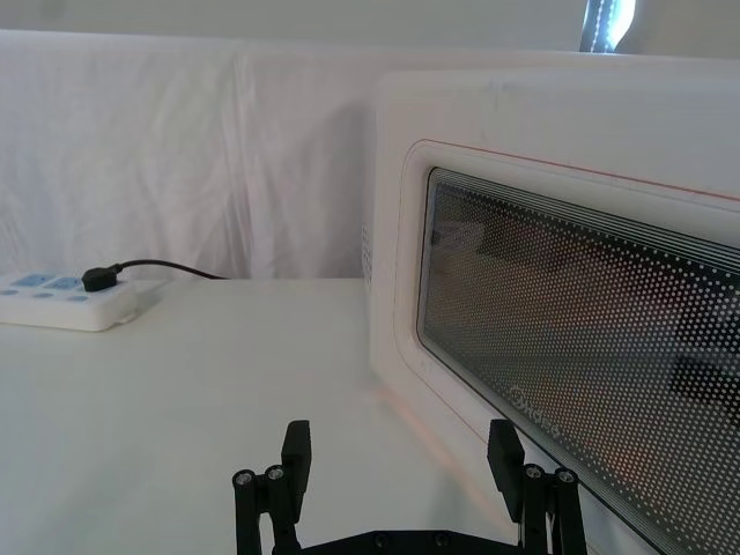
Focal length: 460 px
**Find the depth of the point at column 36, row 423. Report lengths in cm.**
around 34.7 cm

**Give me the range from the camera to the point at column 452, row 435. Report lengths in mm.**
around 297 mm

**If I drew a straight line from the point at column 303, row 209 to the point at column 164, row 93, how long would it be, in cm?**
around 23.5 cm

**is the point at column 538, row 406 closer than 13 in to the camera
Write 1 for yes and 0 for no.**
1

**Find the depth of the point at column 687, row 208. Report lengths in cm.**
around 14.9 cm

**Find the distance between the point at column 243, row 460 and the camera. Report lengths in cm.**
around 31.5 cm

